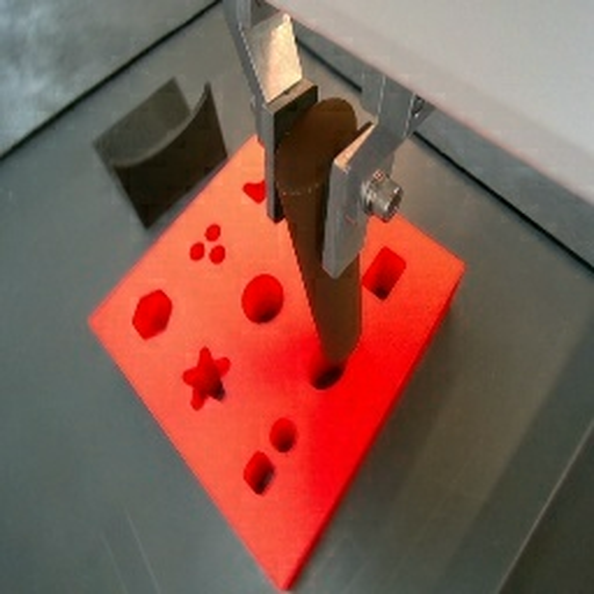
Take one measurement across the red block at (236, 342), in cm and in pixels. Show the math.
Actual span ~ 23.4 cm
Edges: (126, 279), (381, 426)
Span in the image = sqrt((381 - 126)**2 + (426 - 279)**2) = 294 px
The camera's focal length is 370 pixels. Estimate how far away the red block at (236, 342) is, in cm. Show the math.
Depth = focal length * actual span / span in the image = 370 * 23.4 / 294 = 29.4 cm
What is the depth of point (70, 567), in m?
0.283
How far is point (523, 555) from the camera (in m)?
0.251
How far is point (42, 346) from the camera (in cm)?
36.3
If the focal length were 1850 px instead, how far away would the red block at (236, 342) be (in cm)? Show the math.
Depth = focal length * actual span / span in the image = 1850 * 23.4 / 294 = 147.2 cm
